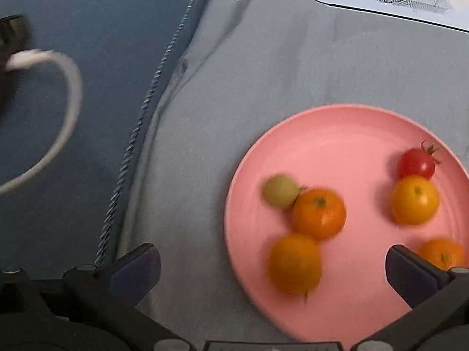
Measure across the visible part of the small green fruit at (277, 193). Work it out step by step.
Real size ≈ 2.6 cm
Edge pixels: (269, 205), (290, 176)
Size in the image = √((290 - 269)² + (205 - 176)²) = 36 px
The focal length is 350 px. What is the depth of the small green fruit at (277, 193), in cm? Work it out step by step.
Depth = focal length · real size / size in the image = 350 · 2.6 / 36 = 25.3 cm
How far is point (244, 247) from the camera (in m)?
0.235
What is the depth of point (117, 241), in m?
0.231
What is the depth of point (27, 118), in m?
0.148
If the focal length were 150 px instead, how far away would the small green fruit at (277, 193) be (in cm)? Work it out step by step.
Depth = focal length · real size / size in the image = 150 · 2.6 / 36 = 10.8 cm
